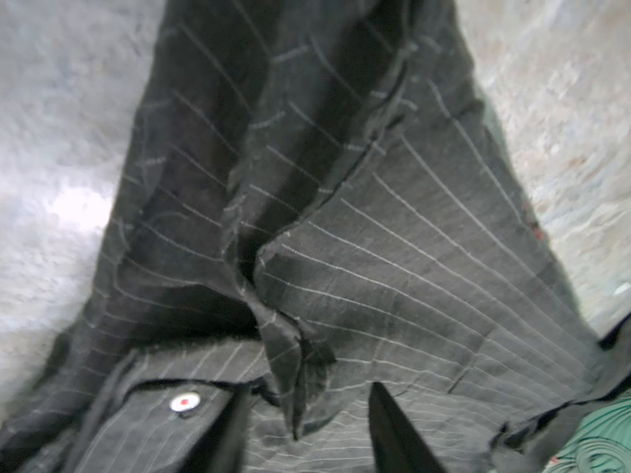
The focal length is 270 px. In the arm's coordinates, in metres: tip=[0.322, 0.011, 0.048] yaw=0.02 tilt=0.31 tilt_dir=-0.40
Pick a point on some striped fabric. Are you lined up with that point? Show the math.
Striped fabric: at (324, 252)
Spot straight below the gripper: (305, 395)
Offset right in the picture ~ 0.016 m
Offset up in the picture ~ 0.038 m
Picture right, in the arm's axes = (cos(yaw), sin(yaw)) = (cos(0.02), sin(0.02)) = (1.000, 0.020)
Picture up, in the arm's axes = (-sin(yaw), cos(yaw)) = (-0.020, 1.000)
Move = offset right * picture right + offset up * picture up = 0.016 * (1.000, 0.020) + 0.038 * (-0.020, 1.000) = (0.015, 0.038) m
New position = tip + move = (0.322, 0.011) + (0.015, 0.038) = (0.337, 0.049) m
Length of the move = sqrt(0.015**2 + 0.038**2) = 0.041 m
Lined up (within 0.02 m)? 0.041 >= 0.02, so no
